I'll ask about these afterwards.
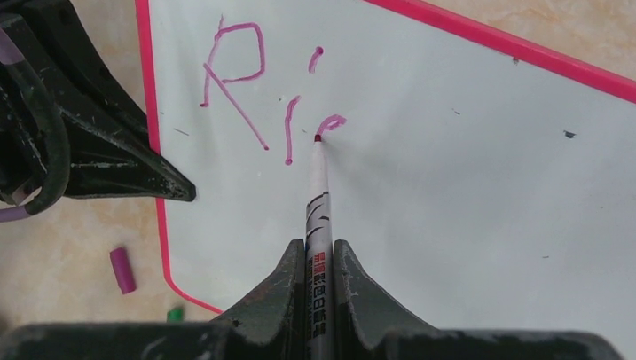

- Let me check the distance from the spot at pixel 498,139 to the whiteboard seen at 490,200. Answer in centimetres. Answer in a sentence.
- That's roughly 3.2 cm.
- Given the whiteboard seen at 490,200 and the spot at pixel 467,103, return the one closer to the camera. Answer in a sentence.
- It looks like the spot at pixel 467,103 is nearer.
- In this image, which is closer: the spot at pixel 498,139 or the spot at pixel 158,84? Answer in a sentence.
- The spot at pixel 498,139 sits closer.
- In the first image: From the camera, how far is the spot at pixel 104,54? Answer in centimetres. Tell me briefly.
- 37.9 cm from the camera.
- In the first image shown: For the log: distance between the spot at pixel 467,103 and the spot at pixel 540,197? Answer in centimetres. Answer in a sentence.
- The distance is about 5.6 cm.
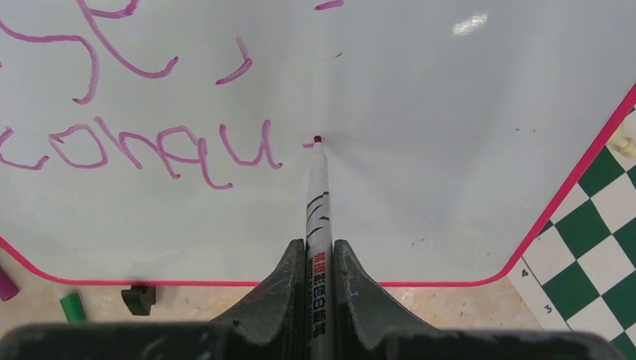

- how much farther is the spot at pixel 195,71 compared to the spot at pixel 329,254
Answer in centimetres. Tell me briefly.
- By about 3.9 cm.
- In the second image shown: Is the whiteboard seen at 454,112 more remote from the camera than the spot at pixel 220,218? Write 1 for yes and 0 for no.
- 0
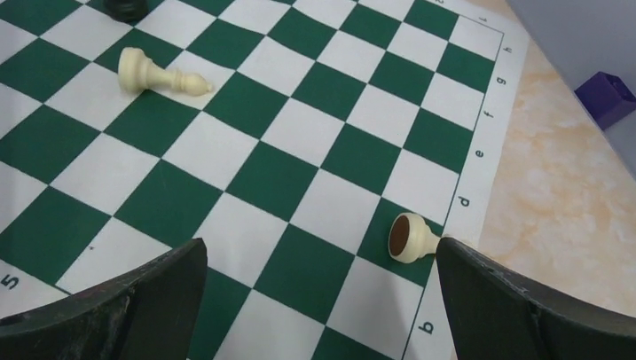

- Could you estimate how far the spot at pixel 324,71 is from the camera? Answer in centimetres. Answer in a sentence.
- I'd say 24.9 cm.
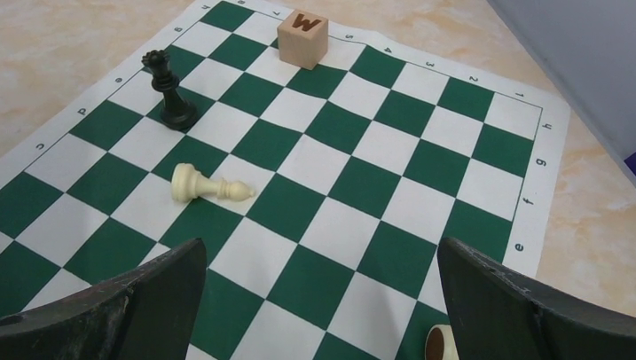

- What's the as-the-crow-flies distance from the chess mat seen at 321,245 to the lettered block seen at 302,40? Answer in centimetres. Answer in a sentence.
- They're about 16.1 cm apart.
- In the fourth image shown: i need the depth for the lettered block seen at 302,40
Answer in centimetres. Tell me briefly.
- Close to 29.5 cm.
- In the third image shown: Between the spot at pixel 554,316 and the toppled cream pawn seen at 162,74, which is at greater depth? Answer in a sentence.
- The toppled cream pawn seen at 162,74 sits farther back.
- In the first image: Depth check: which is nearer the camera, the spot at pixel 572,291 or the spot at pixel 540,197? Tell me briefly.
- The spot at pixel 540,197.
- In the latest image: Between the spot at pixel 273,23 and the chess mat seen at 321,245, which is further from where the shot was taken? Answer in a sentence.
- I think the spot at pixel 273,23.
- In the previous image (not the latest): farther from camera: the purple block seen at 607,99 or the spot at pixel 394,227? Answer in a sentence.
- I'd go with the purple block seen at 607,99.
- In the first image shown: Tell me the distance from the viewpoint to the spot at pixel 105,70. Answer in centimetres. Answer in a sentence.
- The depth is 22.2 cm.
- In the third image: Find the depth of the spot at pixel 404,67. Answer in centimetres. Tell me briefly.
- Depth: 26.1 cm.
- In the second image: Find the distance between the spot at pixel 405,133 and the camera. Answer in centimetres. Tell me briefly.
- Around 17.9 cm.
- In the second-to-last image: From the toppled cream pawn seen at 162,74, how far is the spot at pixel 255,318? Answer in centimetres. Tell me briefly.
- About 14.1 cm apart.
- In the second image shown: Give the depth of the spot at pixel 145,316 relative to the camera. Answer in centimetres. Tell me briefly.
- Close to 31.6 cm.
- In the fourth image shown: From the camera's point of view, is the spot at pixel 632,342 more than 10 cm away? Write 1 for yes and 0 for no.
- 0
